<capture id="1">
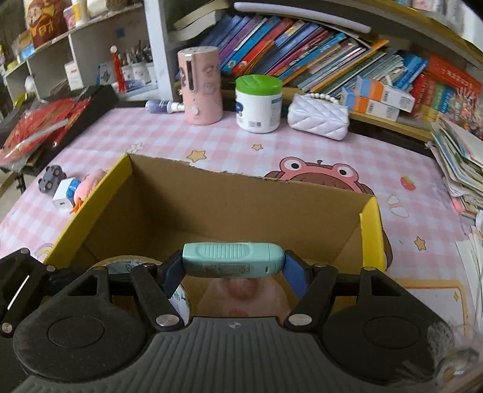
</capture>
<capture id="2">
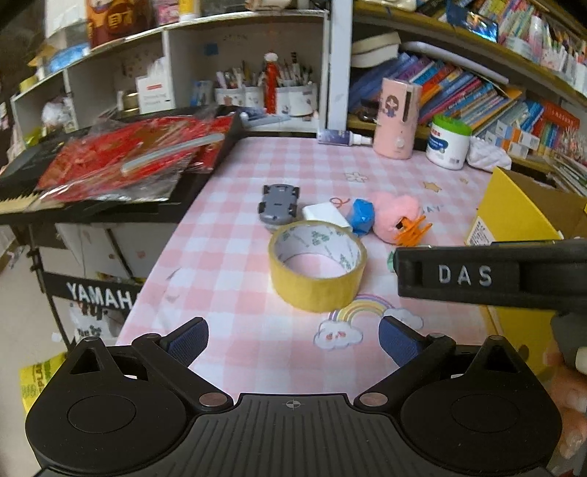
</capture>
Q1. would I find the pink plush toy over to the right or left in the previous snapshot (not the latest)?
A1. Left.

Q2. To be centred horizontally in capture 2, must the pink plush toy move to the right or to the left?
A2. Left.

